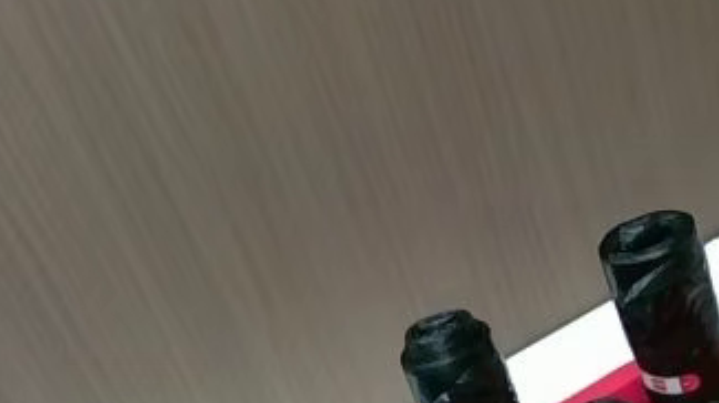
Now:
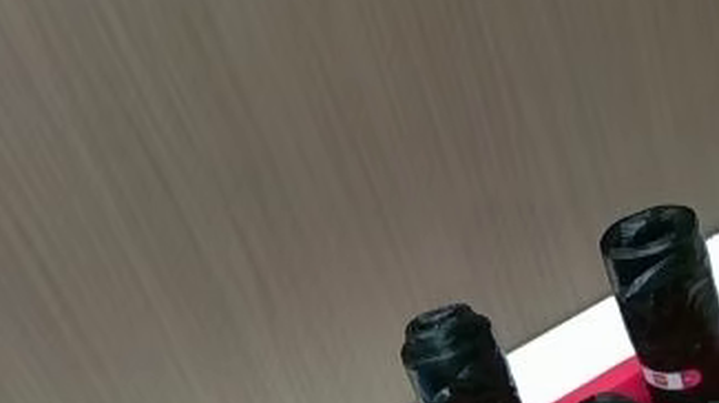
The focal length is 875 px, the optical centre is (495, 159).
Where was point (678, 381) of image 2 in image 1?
[676, 386]
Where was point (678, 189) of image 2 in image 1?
[676, 192]
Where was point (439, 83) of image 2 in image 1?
[438, 87]
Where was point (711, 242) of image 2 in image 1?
[709, 246]
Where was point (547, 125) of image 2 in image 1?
[546, 129]
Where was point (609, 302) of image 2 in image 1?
[608, 306]
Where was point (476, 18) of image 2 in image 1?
[476, 23]
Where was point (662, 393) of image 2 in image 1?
[661, 397]
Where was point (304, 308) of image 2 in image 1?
[304, 313]
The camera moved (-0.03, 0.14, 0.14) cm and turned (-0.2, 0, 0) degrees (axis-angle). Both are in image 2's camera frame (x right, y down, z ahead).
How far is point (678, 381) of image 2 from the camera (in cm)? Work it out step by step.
Match in image 1: (676, 386)
Lens distortion: small
With the camera's turn undone = (676, 386) rotated by (0.2, 0, 0) degrees = (676, 383)
Shift in x = 676 - 678 = -2 px, too small to triangulate
Estimated depth: about 40.7 cm
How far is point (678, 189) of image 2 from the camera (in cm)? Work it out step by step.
Match in image 1: (676, 192)
Lens distortion: small
With the camera's turn undone = (676, 192) rotated by (0.2, 0, 0) degrees = (676, 189)
Shift in x = 676 - 678 = -2 px, too small to triangulate
Estimated depth: about 69.2 cm
